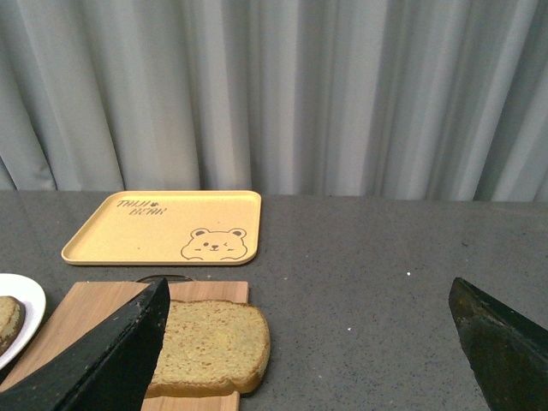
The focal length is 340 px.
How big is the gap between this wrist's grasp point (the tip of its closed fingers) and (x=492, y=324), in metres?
0.049

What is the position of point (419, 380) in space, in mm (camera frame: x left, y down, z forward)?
(-153, 180, 356)

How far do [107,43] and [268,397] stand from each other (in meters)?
0.608

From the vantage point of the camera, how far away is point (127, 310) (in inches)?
3.20

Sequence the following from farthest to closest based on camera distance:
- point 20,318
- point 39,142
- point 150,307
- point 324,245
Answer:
point 39,142 → point 324,245 → point 20,318 → point 150,307

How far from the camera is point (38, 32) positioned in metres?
0.552

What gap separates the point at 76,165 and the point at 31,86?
161 millimetres

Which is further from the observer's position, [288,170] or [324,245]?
[288,170]

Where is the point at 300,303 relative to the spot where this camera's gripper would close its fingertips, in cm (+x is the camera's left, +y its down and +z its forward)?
(-2.6, 10.2, 35.2)

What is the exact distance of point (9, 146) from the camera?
67.4 centimetres

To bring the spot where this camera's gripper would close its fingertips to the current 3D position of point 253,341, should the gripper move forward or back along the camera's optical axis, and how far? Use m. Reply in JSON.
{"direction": "forward", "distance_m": 0.266}

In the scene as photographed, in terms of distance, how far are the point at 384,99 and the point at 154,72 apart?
423mm

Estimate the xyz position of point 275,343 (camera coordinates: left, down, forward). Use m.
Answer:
(-0.001, 0.157, 0.398)

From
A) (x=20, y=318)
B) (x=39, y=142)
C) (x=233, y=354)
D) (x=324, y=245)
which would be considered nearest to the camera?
(x=233, y=354)

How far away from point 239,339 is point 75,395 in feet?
1.072

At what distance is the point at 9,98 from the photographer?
2.072 ft

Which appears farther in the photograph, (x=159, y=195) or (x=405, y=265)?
(x=159, y=195)

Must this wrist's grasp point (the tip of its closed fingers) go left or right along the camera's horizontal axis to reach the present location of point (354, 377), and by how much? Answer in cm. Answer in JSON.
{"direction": "right", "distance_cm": 7.7}

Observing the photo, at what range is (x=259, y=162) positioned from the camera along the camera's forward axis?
737 millimetres

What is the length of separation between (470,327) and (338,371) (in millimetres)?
313

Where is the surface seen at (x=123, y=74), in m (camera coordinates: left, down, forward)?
(0.268, -0.242, 0.603)

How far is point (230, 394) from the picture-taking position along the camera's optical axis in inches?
13.07

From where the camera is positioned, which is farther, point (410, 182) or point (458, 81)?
point (410, 182)

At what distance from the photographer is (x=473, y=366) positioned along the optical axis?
8.9cm

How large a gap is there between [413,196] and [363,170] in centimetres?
12.7

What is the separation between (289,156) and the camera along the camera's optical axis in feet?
2.273

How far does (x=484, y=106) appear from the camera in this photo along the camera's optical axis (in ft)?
2.004
